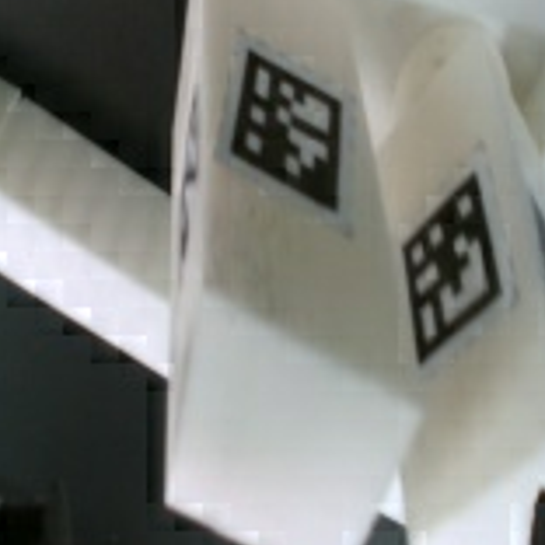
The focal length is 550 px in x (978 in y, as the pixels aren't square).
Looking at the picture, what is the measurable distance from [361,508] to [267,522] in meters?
0.02

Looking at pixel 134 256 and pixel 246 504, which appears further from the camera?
pixel 134 256

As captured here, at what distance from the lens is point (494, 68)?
13.6 centimetres

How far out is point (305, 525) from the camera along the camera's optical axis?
10.2 cm

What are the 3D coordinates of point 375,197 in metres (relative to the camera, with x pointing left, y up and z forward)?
(-0.020, 0.008, 0.105)

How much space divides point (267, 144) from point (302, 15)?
1.16 inches

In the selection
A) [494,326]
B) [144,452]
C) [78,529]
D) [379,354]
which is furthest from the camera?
[78,529]

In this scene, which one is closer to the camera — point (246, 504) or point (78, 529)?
point (246, 504)

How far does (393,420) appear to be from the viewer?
8.8cm

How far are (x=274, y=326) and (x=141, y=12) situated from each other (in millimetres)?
117

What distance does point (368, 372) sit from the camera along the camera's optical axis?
8.7cm

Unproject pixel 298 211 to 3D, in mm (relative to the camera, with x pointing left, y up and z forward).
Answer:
(-5, 6, 96)

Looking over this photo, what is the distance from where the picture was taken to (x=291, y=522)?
102 mm

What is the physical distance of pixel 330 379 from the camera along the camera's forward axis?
86 millimetres

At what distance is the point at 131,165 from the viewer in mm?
203

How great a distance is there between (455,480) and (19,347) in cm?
20.2

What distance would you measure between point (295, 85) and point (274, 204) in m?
0.02

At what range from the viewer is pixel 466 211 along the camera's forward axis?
0.418ft

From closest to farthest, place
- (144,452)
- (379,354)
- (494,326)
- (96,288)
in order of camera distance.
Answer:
(379,354) < (494,326) < (96,288) < (144,452)

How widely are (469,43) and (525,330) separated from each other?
0.05 metres

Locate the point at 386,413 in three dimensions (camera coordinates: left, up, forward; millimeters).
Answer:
(-18, -13, 88)

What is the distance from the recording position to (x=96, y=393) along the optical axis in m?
0.25

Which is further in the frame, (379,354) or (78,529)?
(78,529)
